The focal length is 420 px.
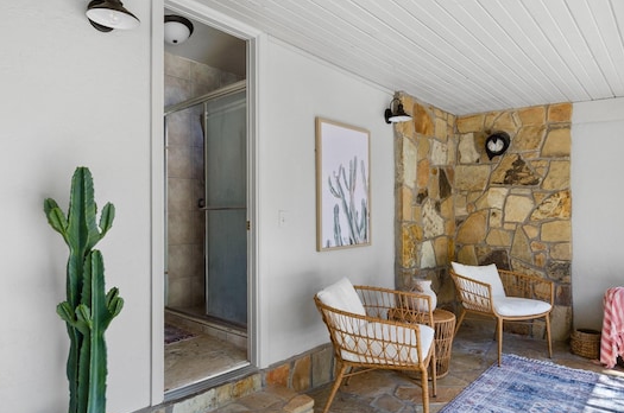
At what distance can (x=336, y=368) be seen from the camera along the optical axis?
314 cm

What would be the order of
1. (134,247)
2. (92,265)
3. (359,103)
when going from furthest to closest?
(359,103)
(134,247)
(92,265)

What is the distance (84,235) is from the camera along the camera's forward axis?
166cm

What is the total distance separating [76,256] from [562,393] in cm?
308

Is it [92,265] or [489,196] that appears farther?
[489,196]

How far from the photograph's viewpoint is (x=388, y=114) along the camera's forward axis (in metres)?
3.74

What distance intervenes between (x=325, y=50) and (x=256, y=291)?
5.47 ft

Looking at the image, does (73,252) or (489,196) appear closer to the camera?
(73,252)

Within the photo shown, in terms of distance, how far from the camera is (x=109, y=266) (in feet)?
6.43

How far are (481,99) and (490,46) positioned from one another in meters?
1.36

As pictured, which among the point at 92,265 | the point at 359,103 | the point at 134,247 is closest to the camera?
the point at 92,265

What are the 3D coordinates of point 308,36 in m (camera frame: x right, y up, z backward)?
(-0.02, 1.06, -2.68)

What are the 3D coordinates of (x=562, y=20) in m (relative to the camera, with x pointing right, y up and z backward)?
(1.40, 1.03, -2.37)

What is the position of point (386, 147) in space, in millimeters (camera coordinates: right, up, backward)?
(673, 525, -3811)

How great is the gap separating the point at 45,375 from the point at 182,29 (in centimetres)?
231

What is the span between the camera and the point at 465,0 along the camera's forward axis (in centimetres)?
217

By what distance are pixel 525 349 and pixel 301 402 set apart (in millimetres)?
2466

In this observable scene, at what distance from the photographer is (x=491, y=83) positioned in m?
3.56

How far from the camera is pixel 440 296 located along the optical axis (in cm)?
443

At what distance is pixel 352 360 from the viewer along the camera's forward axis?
8.00ft

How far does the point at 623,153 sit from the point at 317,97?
292cm

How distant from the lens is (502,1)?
85.8 inches
